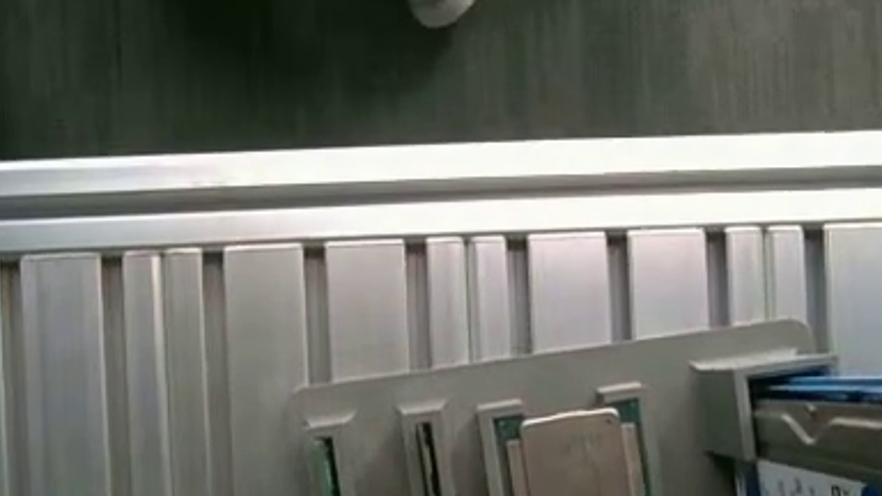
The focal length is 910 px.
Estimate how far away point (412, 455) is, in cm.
33.1
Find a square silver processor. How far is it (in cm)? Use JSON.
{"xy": [577, 467], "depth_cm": 33.8}
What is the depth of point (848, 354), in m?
0.361
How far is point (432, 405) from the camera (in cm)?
34.2
